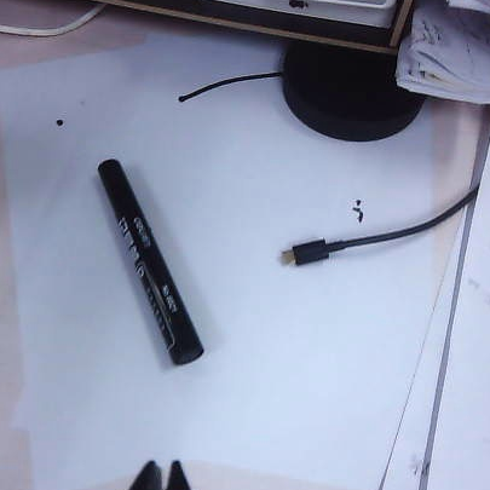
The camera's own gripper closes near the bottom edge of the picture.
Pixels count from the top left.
Please report the distance between the fingertips and the marker at (183, 344).
1: 0.186 m
2: 0.265 m
1
